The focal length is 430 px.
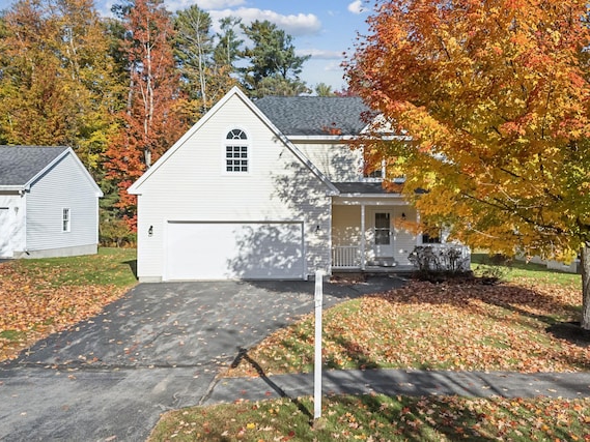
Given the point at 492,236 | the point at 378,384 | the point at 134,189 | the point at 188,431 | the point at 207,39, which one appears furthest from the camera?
the point at 207,39

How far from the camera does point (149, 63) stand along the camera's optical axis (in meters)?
32.5

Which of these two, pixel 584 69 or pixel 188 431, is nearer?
pixel 188 431

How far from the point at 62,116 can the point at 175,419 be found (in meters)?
31.2

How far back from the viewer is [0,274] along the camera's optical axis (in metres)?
16.5

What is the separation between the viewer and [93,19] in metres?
36.3

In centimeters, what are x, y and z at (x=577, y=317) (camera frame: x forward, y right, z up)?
(1145, 761, -260)

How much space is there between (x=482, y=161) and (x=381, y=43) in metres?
3.66

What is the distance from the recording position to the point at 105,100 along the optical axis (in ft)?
116

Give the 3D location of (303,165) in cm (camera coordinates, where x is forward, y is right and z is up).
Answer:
(1675, 33, 217)

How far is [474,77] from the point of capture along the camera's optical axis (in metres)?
8.74

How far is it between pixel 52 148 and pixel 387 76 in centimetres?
2139

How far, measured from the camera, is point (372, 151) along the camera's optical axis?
11283 millimetres

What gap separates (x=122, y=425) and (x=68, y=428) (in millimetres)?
666

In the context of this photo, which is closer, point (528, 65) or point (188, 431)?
point (188, 431)

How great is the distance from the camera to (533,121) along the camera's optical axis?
25.4ft

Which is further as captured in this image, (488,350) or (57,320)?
(57,320)

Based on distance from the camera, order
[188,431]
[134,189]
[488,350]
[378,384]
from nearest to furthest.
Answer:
1. [188,431]
2. [378,384]
3. [488,350]
4. [134,189]

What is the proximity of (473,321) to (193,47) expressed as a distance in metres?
38.1

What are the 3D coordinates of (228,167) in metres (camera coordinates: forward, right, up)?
(16.65, -2.53, 2.06)

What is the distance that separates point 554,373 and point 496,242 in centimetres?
339

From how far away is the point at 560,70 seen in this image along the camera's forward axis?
7327 mm

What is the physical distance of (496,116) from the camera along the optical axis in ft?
28.0
